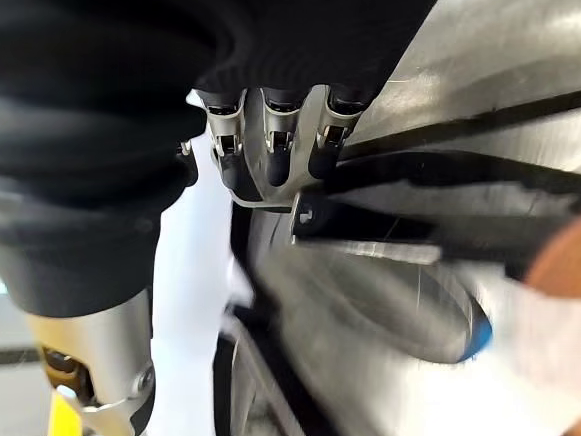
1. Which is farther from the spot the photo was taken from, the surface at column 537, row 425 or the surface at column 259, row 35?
The surface at column 537, row 425.
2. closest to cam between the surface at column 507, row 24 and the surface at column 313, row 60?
The surface at column 313, row 60.
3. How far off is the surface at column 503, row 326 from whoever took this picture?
12.3cm.
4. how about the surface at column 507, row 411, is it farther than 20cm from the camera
No.
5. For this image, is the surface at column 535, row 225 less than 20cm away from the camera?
Yes.
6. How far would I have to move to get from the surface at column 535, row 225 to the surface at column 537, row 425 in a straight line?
7.0cm.
